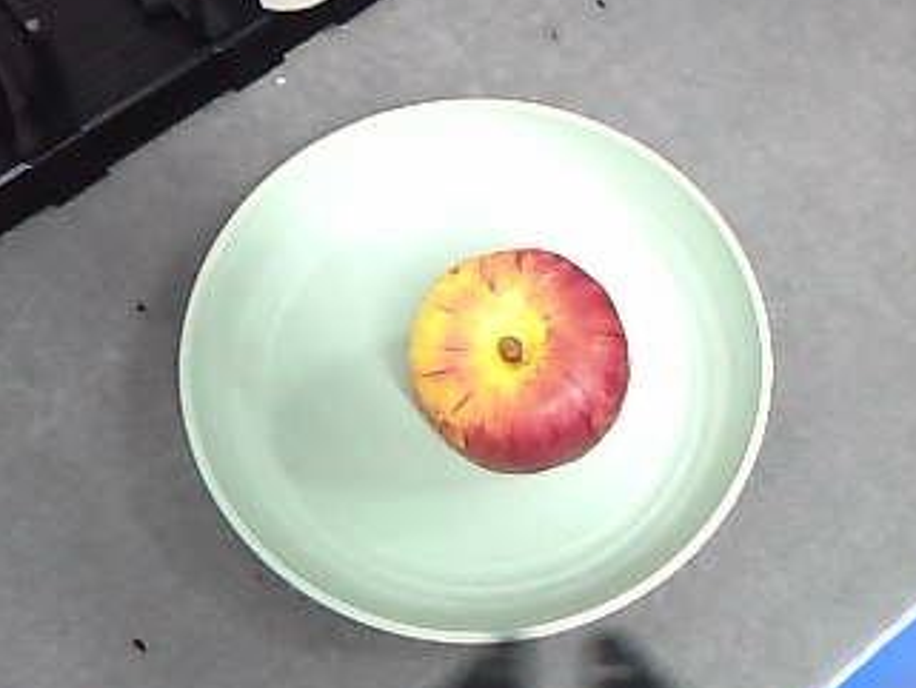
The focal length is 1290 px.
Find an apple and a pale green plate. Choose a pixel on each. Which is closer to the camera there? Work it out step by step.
Apple: pixel (520, 369), depth: about 38.8 cm
Pale green plate: pixel (323, 466), depth: about 44.3 cm
Comparison: 38.8 < 44.3
Closer to the camera: apple
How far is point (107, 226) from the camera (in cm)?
47.8
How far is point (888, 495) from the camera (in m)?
0.450
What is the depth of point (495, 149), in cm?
47.8
